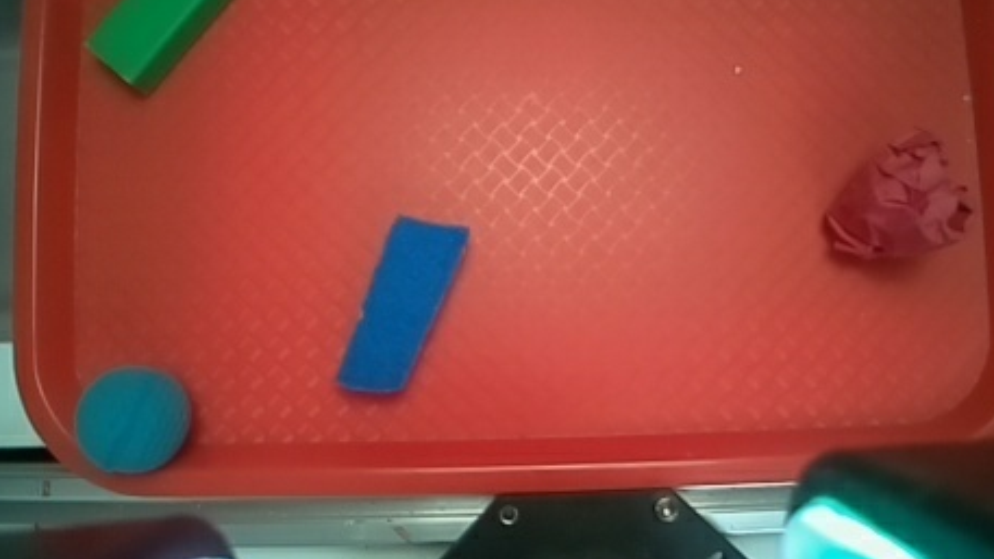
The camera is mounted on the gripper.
When swapping the crumpled red ball @ (901, 201) and the teal dimpled ball @ (138, 418), which object travels toward the right of the frame: the crumpled red ball @ (901, 201) or the teal dimpled ball @ (138, 418)?
the teal dimpled ball
Measuring distance in pixels from the image's bottom edge, which of the crumpled red ball @ (901, 201) or the blue sponge @ (407, 307) is farther?
the crumpled red ball
Is it true or false that the blue sponge @ (407, 307) lies on the side of the green block @ (159, 14) opposite the left?
true
If this image were displayed mirrored, would the crumpled red ball @ (901, 201) show up on the right or left half?
left
Panning a tight window horizontally from the blue sponge @ (407, 307) toward the green block @ (159, 14): is that a pan to the right or left?
left
